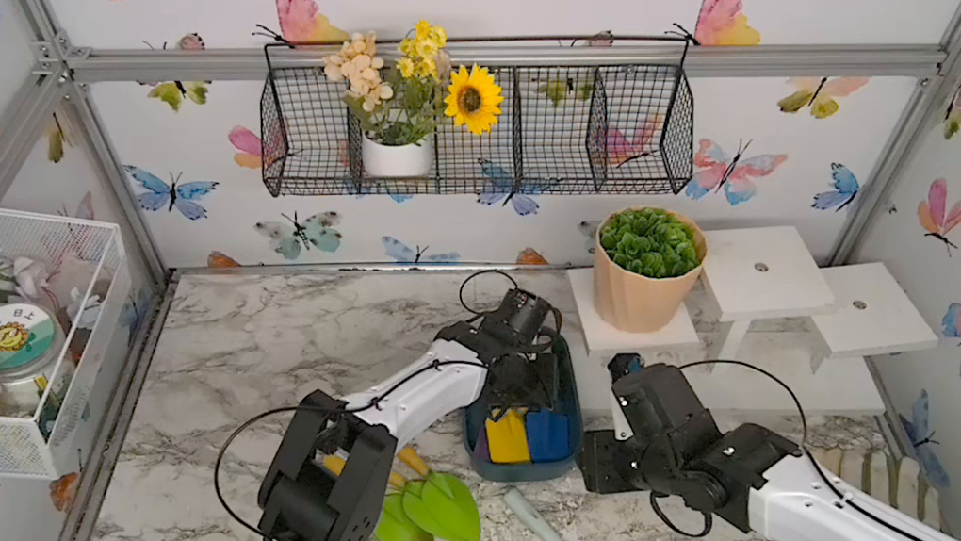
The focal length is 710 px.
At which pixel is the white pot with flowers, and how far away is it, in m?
(409, 88), 0.874 m
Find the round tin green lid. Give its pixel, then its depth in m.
(24, 343), 0.664 m
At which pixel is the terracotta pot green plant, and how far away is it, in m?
(649, 259), 0.852 m
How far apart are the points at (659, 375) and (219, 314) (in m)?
0.791
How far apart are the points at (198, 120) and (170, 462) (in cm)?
49.2
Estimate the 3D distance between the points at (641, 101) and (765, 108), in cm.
20.4
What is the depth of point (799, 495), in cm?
54.5
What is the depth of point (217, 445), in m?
1.020
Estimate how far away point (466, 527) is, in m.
0.930
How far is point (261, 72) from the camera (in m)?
0.932
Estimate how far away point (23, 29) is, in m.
0.888
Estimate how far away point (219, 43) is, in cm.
94.5
